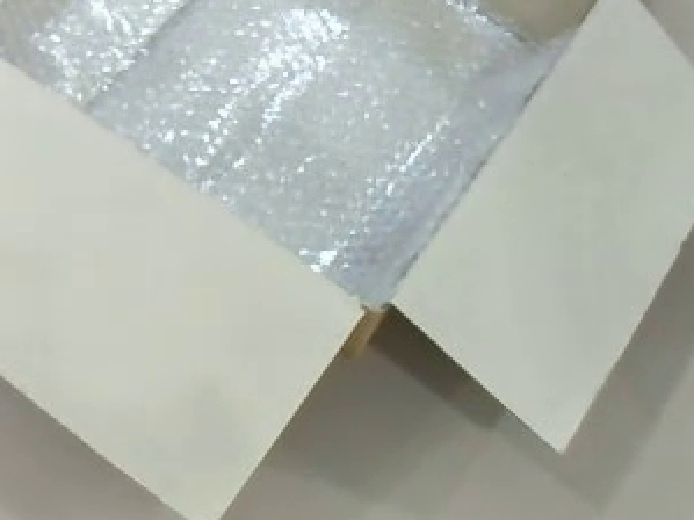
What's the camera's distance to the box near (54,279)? 39.1 centimeters.
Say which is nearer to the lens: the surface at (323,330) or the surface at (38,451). The surface at (323,330).
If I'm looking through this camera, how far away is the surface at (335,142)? 51.9 centimeters.
